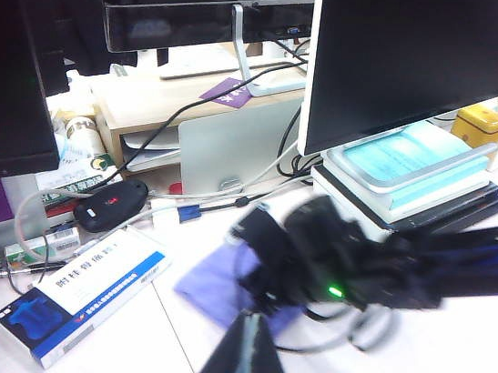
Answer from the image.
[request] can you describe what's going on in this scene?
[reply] it's a cluttered white desk with dark monitors, loose cables and a small wooden shelf at the back. a blurry black gripper with a green light is reaching in over a purple cloth. there's also a white and blue box on the left and a clear plastic container on the right.
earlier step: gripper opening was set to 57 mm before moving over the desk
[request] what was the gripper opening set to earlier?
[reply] 57 mm
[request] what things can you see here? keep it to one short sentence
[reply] monitors, cables, a purple cloth, a white and blue box, a rounded black device, a clear plastic container and a black gripper.
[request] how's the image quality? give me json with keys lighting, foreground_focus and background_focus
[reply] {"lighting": "bright, with washed-out whites", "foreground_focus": "blurry", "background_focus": "fairly sharp"}
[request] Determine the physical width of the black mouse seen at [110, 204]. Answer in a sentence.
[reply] The estimated width of the black mouse seen at [110, 204] is 66 millimetres.
